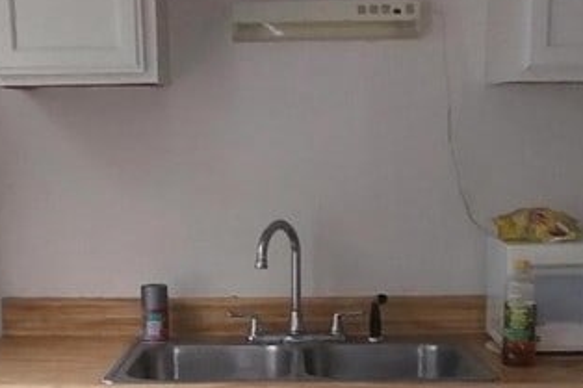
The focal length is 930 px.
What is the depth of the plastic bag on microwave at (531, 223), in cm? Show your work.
Endpoints: (492, 225), (579, 225)
Actual size ≈ 21.3 cm
Apparent size = 579 − 492 = 87 px
Distance from the camera = focal length × actual size / apparent size = 930 × 21.3 / 87 = 227.7 cm
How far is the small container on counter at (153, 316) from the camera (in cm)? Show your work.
Endpoints: (154, 283), (155, 343)
Actual size ≈ 15.2 cm
Apparent size = √((155 − 154)² + (343 − 283)²) = 60 px
Distance from the camera = focal length × actual size / apparent size = 930 × 15.2 / 60 = 235.6 cm
